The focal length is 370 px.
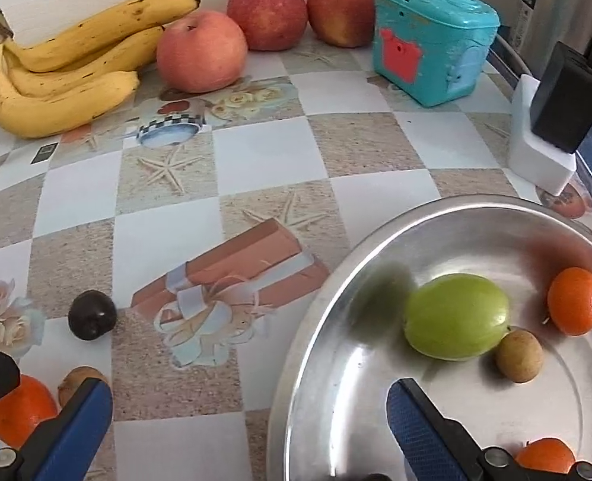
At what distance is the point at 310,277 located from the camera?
0.606 ft

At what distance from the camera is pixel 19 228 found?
0.674 ft

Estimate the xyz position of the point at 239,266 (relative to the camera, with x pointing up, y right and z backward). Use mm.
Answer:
(-14, -30, -189)

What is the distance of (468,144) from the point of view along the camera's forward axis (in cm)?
24.3

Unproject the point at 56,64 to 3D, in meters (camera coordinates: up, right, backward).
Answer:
(0.176, -0.216, -0.260)

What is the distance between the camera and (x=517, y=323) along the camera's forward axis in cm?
17.1

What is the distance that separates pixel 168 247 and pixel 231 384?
8.4 centimetres

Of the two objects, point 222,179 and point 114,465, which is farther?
point 222,179

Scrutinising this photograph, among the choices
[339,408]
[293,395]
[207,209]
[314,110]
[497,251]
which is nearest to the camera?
[293,395]

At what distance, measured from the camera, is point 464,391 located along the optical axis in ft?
0.504

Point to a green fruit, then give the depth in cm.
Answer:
(455, 317), 14.1 cm

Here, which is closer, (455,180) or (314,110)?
(455,180)

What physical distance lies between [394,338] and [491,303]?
0.050 m

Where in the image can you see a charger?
(565,97)

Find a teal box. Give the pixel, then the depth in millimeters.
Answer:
[433,40], 211 millimeters

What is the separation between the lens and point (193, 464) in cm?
13.6

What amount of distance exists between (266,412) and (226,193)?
12.7 cm

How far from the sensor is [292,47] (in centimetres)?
31.5

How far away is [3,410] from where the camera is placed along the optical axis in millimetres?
114

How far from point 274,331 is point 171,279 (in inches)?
2.46

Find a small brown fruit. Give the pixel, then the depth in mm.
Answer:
(518, 354), 144 mm
